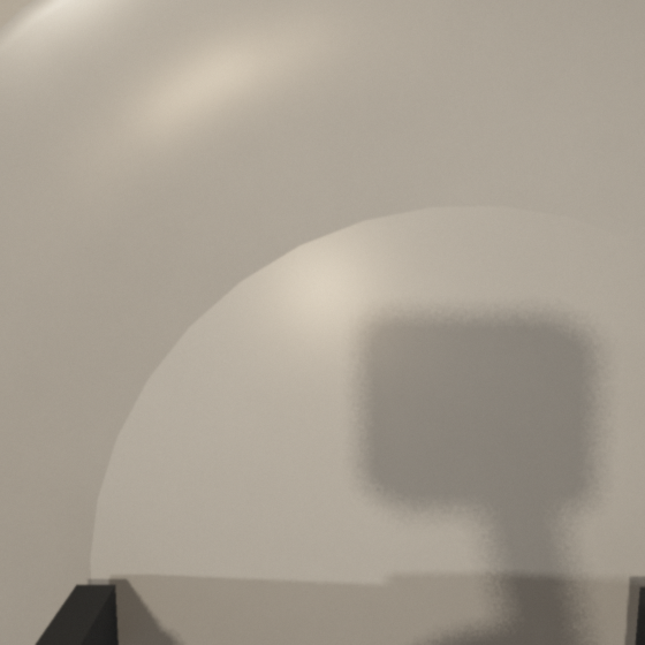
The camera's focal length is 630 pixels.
### How big is the gap between the gripper tips and the plate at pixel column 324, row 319? Answer in a sentence.
The straight-line distance between the gripper tips and the plate is 2.3 inches.

### Compute the lateral displacement of the spot at pixel column 544, row 361 from the center of the fingertips. Answer in a sentence.
The side-to-side move that centers the gripper on the spot at pixel column 544, row 361 is 1.2 inches right.

### How far do I shift left or right to line up with the spot at pixel column 362, row 433? Answer in a sentence.
For the fingers to line up with the spot at pixel column 362, row 433, the hand should shift 0.1 inches left.

### If we only count the gripper's forward direction, how far is the spot at pixel column 544, row 361 from the fingertips? Answer in a sentence.
Along where the gripper points, the separation between its tips and the spot at pixel column 544, row 361 is 0.3 inches.

